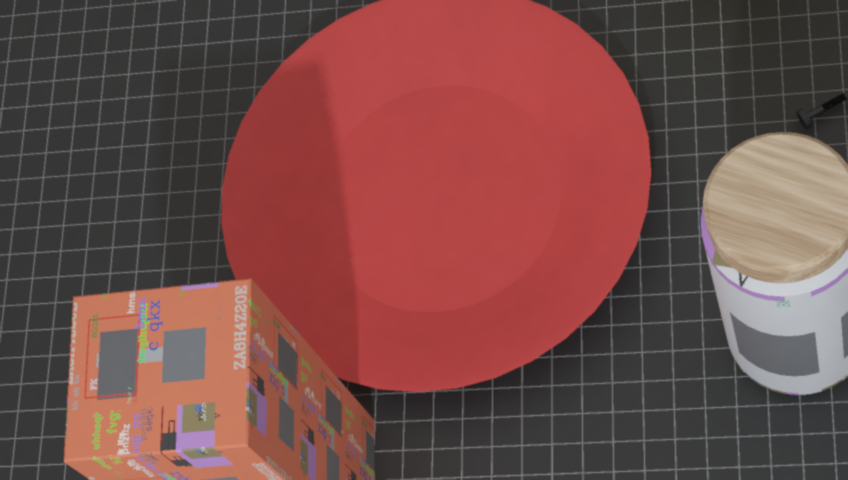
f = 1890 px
Input: Could you work out the distance between point (332, 163) and the jar at pixel (781, 259)?
Options: 29.2 cm | 5.0 cm | 16.2 cm | 9.0 cm
Output: 29.2 cm
Input: Taking depth into account, what's the distance between the bolt at pixel (818, 110) and the box at pixel (205, 391)?
Options: 34.2 cm | 62.6 cm | 114.7 cm
Output: 34.2 cm
Input: Camera-wise, the plate at pixel (438, 189) or the box at pixel (205, 391), which is closer?
Options: the box | the plate
Output: the box
Input: I need the actual distance from the plate at pixel (438, 189) to point (56, 428), not the on-screen one.
Options: 45.5 cm | 94.7 cm | 10.5 cm | 21.8 cm
Output: 21.8 cm
Input: depth of the jar at pixel (781, 259)
Options: 17.2 cm | 70.3 cm | 34.8 cm
Output: 70.3 cm
Input: Estimate the distance from the camera to the bolt at pixel (818, 110).
Options: 145.9 cm | 402.3 cm | 87.9 cm | 242.3 cm
Output: 87.9 cm
